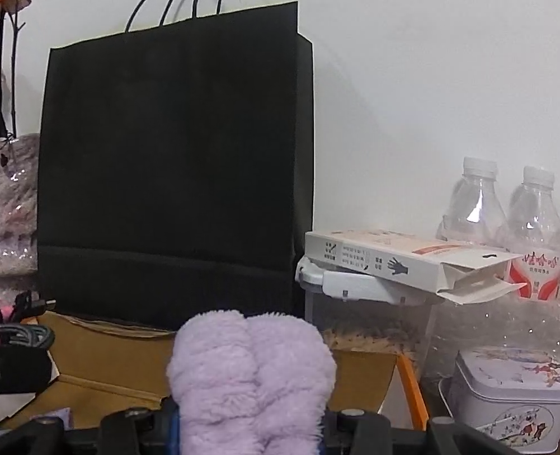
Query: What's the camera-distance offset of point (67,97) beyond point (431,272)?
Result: about 8.4 cm
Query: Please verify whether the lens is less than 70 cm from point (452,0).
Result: yes
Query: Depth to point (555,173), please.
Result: about 36.2 cm
